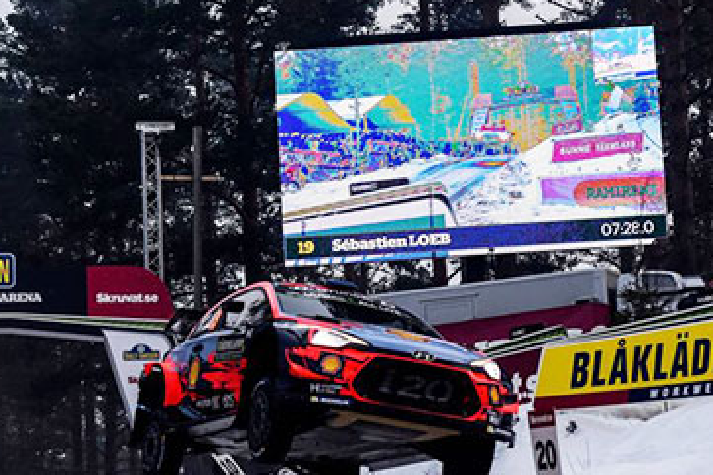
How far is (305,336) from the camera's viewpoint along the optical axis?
39.9 feet

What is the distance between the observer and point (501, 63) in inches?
1268

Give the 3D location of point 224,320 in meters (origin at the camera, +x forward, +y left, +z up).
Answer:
(14.17, 1.37, -0.87)

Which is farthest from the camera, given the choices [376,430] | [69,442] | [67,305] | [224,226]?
[69,442]

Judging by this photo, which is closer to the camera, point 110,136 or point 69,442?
point 110,136

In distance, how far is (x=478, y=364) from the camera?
497 inches

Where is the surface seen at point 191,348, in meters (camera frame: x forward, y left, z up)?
(14.71, 1.79, -1.20)

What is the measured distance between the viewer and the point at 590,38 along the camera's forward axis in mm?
32144

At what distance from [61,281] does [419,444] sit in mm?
16213

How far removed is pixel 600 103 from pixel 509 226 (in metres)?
3.53

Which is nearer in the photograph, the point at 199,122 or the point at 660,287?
the point at 660,287

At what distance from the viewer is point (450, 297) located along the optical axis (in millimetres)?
31181

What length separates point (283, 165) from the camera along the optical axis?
31.6 metres

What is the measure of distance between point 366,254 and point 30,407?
2425 cm

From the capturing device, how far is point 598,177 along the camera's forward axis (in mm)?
31079

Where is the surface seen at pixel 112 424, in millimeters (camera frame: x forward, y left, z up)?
(55029, 9898, -7619)

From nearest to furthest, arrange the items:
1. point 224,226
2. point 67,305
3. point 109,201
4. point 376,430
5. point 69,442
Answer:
point 376,430 < point 67,305 < point 109,201 < point 224,226 < point 69,442

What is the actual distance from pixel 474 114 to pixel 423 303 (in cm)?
455

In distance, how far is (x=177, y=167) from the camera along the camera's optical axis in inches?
1662

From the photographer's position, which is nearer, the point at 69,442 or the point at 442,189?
the point at 442,189

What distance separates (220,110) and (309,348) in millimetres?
32286

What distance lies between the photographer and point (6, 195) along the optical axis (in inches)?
2227

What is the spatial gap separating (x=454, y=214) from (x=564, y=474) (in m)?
15.4
